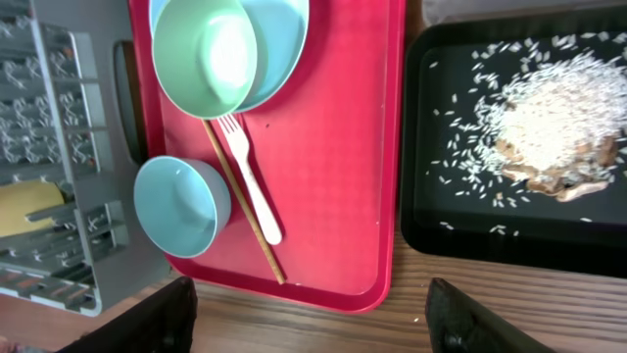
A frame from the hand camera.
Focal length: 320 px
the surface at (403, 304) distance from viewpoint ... 0.339m
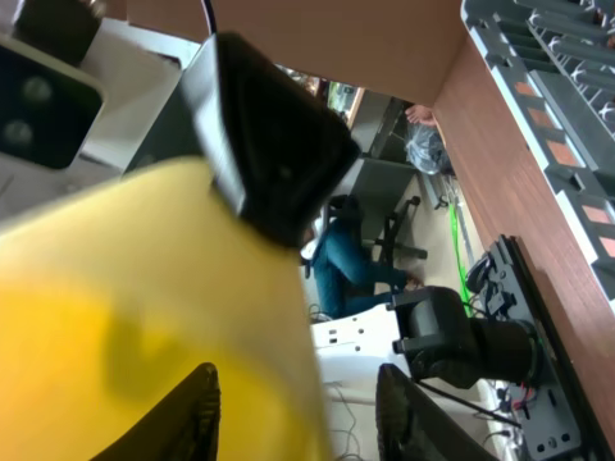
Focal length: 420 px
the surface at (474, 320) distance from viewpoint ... 0.430m
